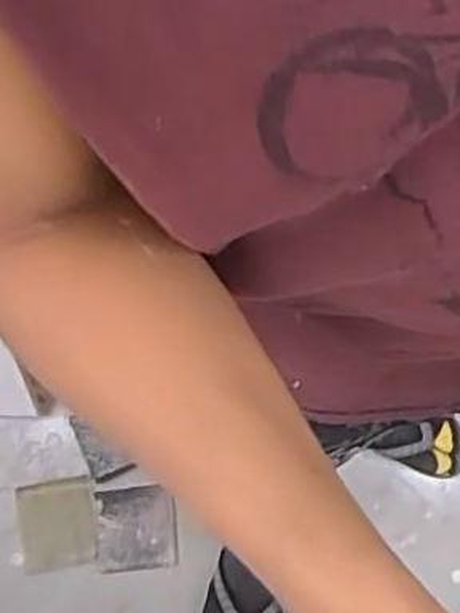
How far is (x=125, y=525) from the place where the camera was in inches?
53.17

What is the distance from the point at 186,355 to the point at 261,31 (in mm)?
162

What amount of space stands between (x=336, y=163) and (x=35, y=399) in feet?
3.88

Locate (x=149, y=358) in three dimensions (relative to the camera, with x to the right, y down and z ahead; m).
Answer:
(-0.031, 0.021, 0.368)

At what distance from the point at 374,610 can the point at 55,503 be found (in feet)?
3.63

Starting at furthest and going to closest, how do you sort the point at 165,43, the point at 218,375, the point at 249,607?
the point at 249,607 → the point at 218,375 → the point at 165,43

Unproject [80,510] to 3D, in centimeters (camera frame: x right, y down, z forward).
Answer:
(-22.2, 30.3, 137.3)

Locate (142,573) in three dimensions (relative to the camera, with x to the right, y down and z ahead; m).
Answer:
(-0.128, 0.390, 1.331)

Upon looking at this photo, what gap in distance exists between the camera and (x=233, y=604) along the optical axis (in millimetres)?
1277

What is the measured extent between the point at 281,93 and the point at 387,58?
0.101 feet

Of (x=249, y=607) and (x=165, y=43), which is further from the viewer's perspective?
(x=249, y=607)

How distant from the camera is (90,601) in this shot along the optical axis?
1323 millimetres

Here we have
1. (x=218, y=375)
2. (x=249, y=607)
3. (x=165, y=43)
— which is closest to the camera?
(x=165, y=43)

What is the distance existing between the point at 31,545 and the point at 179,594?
0.23 metres

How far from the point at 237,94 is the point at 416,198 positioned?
0.09 m

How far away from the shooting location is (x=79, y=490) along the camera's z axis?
138.0 centimetres

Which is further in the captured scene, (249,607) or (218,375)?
(249,607)

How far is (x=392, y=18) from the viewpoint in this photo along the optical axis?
0.23 meters

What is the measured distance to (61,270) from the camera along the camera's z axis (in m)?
0.35

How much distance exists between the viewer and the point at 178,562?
52.42 inches

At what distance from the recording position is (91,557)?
1.34 meters

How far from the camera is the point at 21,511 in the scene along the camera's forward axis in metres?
1.38
